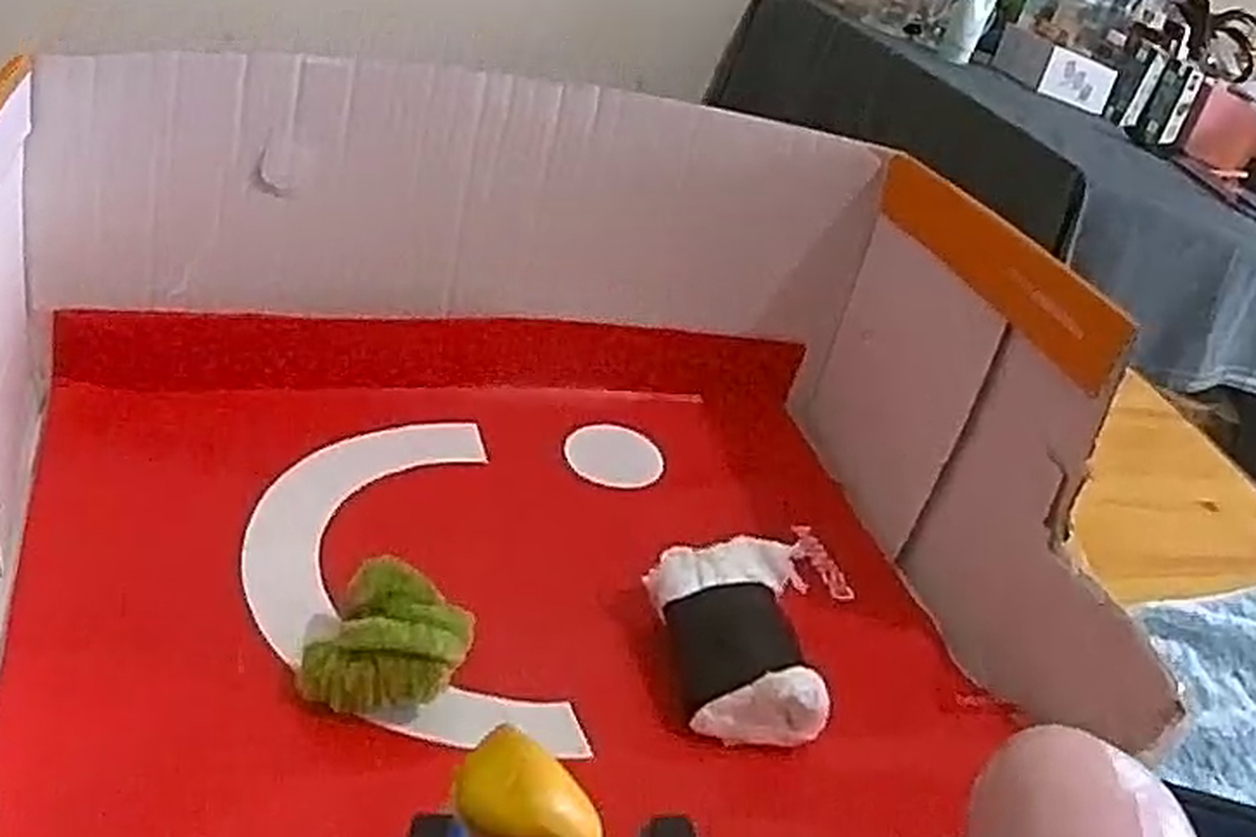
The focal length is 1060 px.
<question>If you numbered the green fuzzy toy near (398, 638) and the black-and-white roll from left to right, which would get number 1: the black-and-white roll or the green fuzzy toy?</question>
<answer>the green fuzzy toy</answer>
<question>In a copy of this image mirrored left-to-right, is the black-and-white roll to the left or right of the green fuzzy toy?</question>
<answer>left</answer>
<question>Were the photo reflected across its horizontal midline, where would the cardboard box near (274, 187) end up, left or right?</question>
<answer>left</answer>
